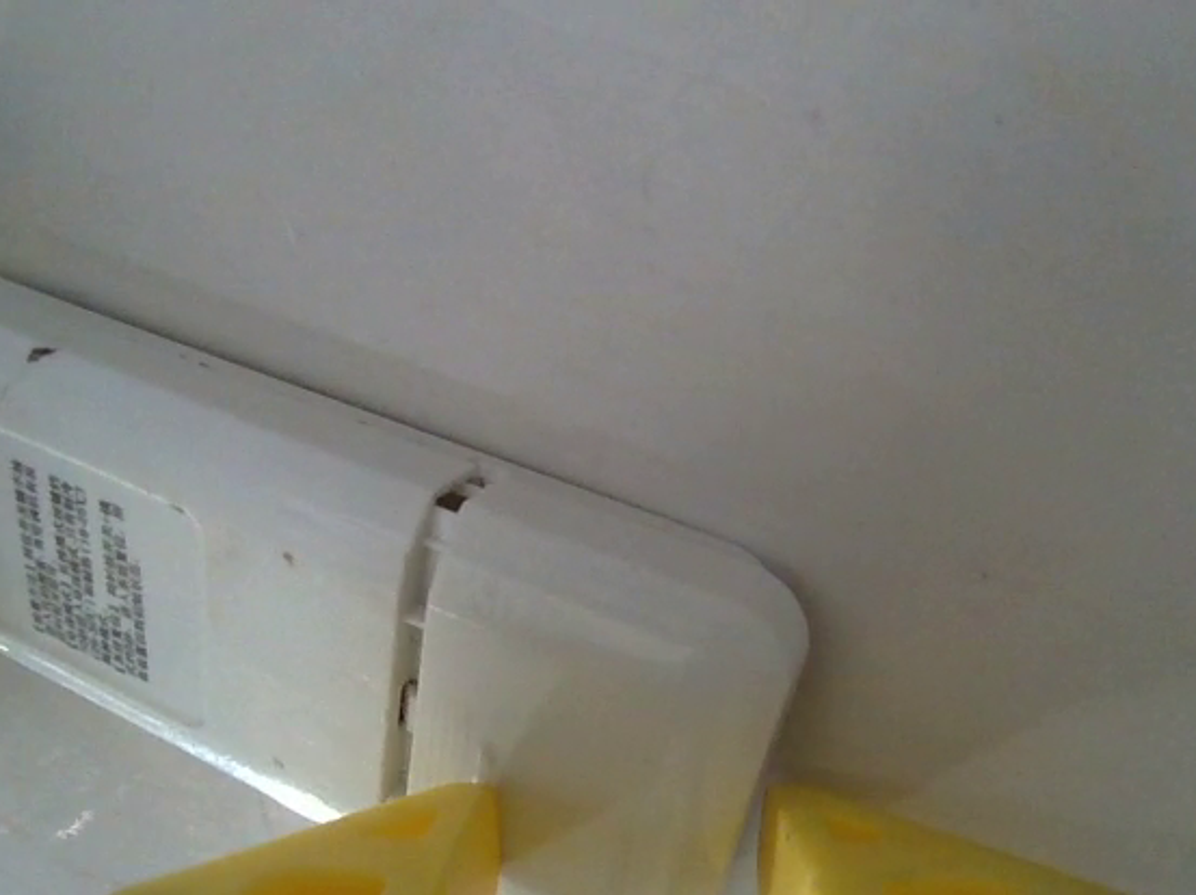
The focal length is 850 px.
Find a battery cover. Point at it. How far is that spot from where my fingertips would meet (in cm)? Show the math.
Where the fingertips would meet: pixel (630, 822), depth ≈ 9.4 cm
Battery cover: pixel (582, 692), depth ≈ 8.2 cm
Forward = object depth − fingertip depth = 8.2 − 9.4 = -1.2 cm
Right of the fingertips ≈ -0.5 cm
Down from the fingertips ≈ -1.7 cm
Straight-line distance = √(forward² + right² + down²) = √((-1.2)² + (-0.5)² + (-1.7)²) = 2.1 cm
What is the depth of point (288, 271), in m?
0.10
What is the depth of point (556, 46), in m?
0.08
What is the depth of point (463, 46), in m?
0.08
